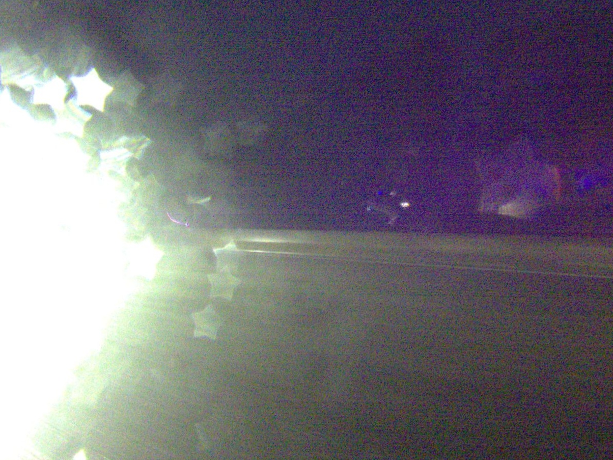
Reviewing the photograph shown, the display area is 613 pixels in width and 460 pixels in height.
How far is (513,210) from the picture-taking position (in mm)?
64880

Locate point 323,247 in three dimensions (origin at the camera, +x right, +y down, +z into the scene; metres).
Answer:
(0.48, 0.53, 16.29)

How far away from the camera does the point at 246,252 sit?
17880 mm

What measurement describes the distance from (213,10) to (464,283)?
964 cm

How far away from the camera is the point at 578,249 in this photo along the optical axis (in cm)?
1247

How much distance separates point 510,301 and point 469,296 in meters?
0.63

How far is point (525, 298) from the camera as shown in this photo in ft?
28.6

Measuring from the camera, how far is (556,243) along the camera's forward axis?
41.7 feet

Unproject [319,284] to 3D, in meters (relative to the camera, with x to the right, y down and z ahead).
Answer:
(0.22, 1.04, 10.22)

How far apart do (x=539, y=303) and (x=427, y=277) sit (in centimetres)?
310

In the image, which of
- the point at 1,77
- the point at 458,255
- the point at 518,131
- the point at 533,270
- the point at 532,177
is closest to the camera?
the point at 1,77

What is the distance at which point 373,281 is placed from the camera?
1040cm

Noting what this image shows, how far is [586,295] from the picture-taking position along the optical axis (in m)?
9.04

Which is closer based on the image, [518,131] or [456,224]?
[456,224]

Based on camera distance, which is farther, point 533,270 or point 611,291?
point 533,270

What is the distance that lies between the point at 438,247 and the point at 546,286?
4.39 metres

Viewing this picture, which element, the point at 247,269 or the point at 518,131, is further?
the point at 518,131

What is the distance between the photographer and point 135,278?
11039 mm

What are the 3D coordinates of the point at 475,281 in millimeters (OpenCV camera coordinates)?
(3302, 980, 10647)

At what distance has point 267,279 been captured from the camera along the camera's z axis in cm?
1089

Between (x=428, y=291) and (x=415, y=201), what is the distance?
51688mm

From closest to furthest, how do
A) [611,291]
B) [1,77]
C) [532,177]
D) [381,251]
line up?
[1,77] → [611,291] → [381,251] → [532,177]

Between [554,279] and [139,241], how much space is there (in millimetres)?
15853
